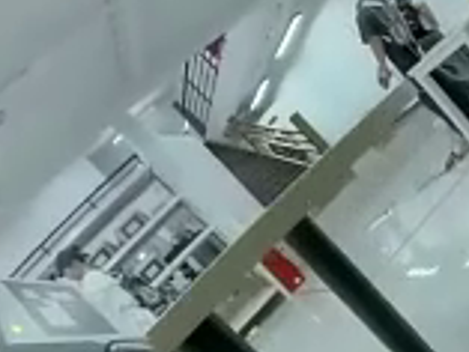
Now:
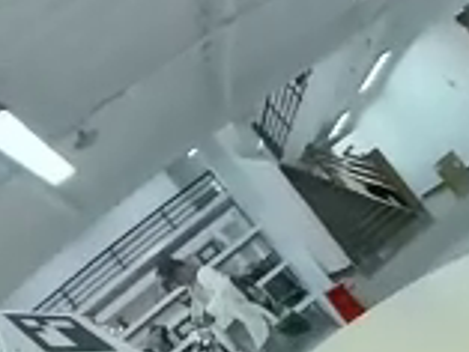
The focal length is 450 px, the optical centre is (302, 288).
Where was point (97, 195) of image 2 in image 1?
[13, 181]
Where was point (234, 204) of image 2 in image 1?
[155, 177]
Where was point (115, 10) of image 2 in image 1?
out of view
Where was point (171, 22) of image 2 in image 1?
out of view
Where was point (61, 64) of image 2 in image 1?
out of view
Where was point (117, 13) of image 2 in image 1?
out of view
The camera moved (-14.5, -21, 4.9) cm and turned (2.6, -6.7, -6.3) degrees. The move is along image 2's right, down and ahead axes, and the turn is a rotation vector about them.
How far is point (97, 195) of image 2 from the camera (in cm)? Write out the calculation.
In image 1: (13, 181)
Lens distortion: too large to triangulate
Depth by eye ≈ 442.9 cm
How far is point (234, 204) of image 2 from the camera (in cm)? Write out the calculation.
In image 1: (155, 177)
Lens distortion: too large to triangulate
Depth by eye ≈ 447.3 cm
